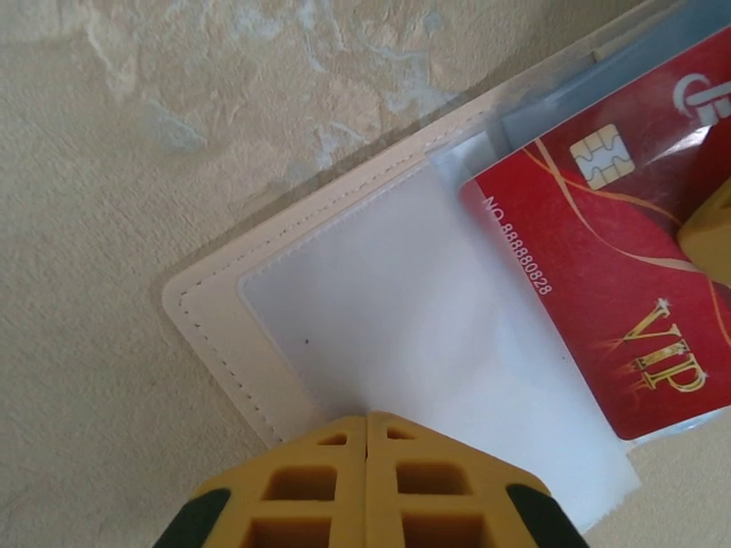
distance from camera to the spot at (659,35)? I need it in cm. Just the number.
9.0

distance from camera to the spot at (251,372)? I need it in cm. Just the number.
9.1

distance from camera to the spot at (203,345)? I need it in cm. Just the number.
8.7

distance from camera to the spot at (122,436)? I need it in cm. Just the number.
8.6

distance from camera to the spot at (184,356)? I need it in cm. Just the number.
8.6

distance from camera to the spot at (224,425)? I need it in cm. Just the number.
9.1

